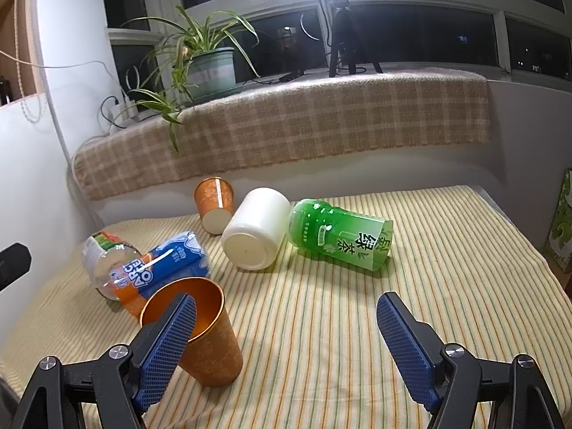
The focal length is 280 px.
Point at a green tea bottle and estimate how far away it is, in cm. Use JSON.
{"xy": [359, 240], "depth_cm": 27.7}
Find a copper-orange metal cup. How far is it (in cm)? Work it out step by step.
Position in the image: (214, 192)
Opposite edges: (198, 210), (233, 200)
Size in pixels = √((233 - 198)² + (210 - 200)²) = 36 px
Physical size ≈ 5.7 cm
Distance from the camera = focal length · physical size / size in pixels = 280 · 5.7 / 36 = 44.3 cm
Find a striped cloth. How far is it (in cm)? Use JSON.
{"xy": [317, 417], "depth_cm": 17.3}
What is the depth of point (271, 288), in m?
0.310
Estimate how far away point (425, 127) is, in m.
0.420
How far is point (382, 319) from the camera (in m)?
0.104
